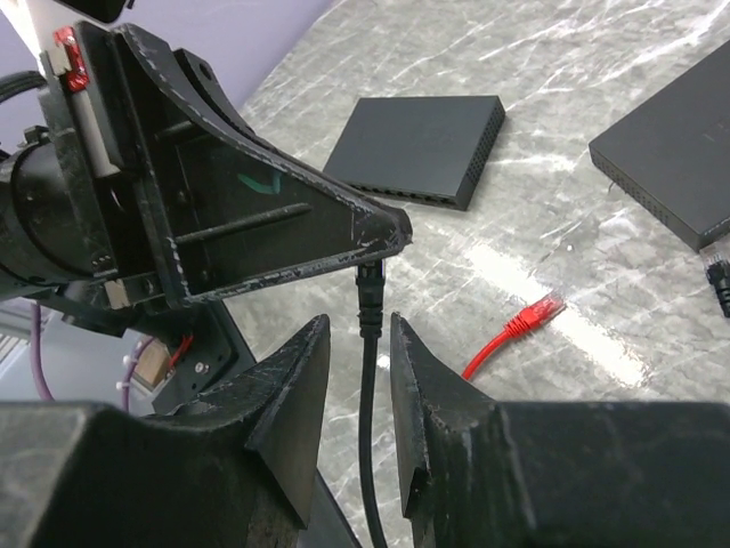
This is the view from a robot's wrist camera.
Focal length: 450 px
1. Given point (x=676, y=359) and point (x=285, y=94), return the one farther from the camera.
Point (x=285, y=94)
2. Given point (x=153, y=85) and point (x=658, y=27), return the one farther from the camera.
Point (x=658, y=27)
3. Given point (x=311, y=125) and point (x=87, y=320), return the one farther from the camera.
Point (x=311, y=125)
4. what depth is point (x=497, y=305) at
33.0 cm
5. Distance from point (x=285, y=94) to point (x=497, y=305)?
43.2 cm
